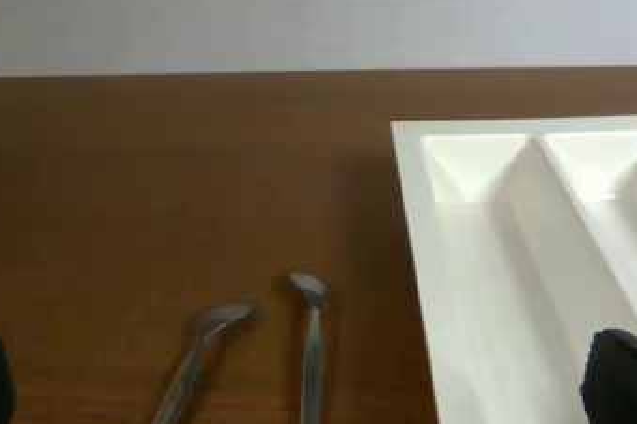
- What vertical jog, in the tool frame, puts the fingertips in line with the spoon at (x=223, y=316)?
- Down: 15.8 centimeters
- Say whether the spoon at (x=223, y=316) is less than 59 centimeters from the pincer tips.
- Yep
